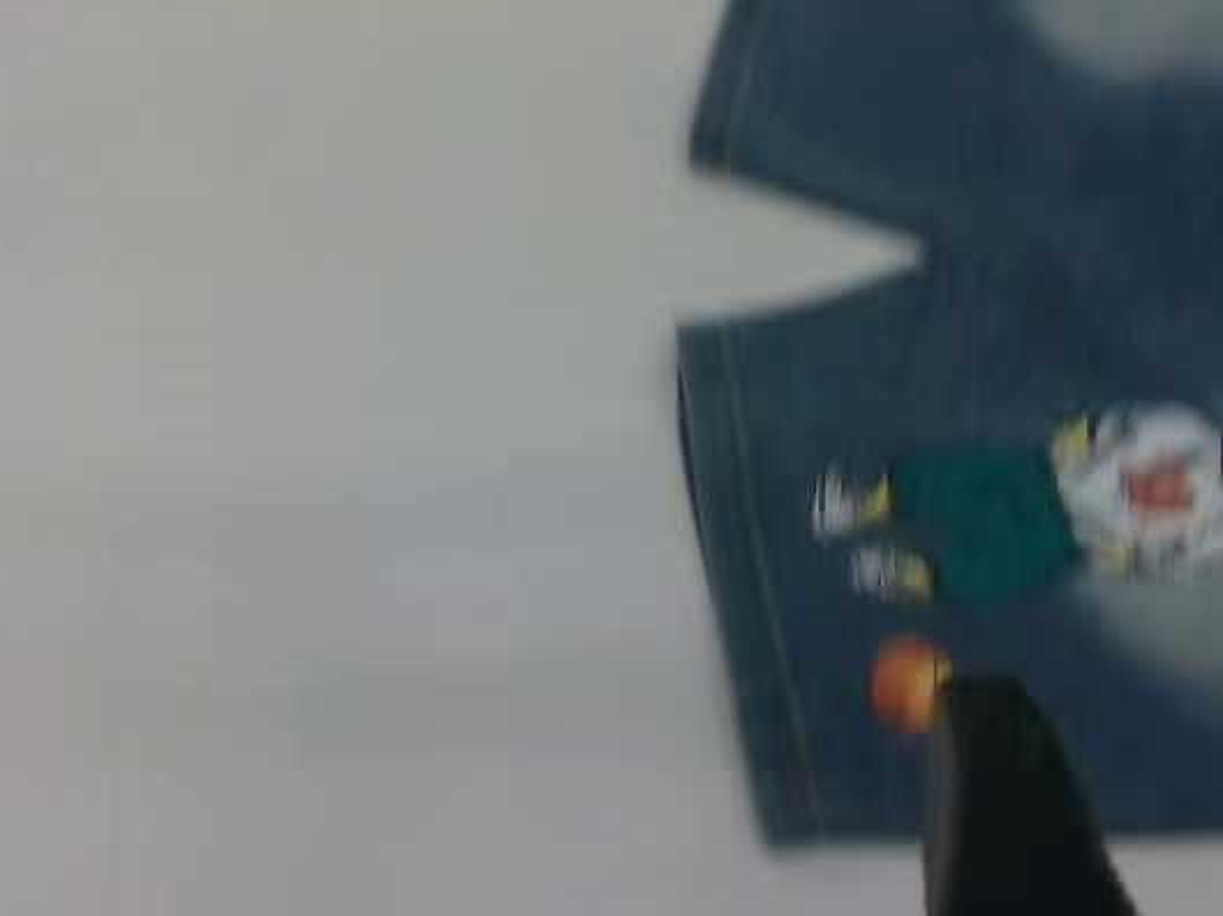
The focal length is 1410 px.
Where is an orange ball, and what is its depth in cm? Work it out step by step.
Pixel: (912, 667)
Opposite edges: (889, 726), (922, 639)
Size in the image = sqrt((922 - 889)**2 + (726 - 639)**2) = 93 px
Actual size ~ 2.8 cm
Depth = focal length * actual size / size in the image = 1410 * 2.8 / 93 = 42.5 cm
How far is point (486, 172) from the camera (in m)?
0.533
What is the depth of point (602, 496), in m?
0.456
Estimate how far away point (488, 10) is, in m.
0.576
